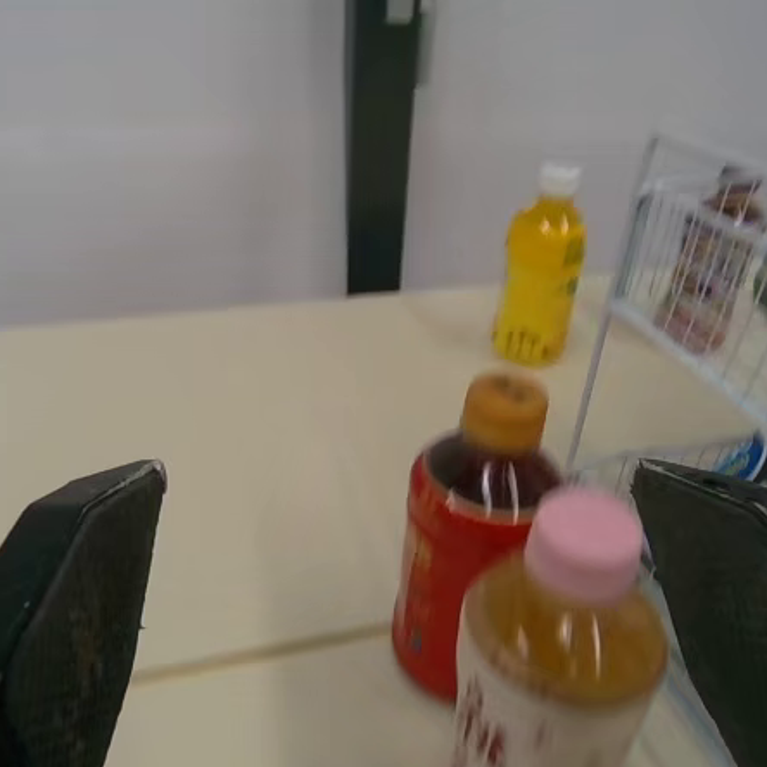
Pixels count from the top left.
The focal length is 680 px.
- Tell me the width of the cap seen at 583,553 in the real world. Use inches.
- approx. 1.1 in
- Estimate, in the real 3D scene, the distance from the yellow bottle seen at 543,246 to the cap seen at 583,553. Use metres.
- approx. 0.382 m
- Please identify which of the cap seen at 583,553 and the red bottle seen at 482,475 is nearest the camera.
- the cap
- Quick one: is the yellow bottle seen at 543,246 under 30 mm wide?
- no
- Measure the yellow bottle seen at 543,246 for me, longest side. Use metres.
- approx. 0.154 m
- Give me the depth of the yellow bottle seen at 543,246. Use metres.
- approx. 0.511 m
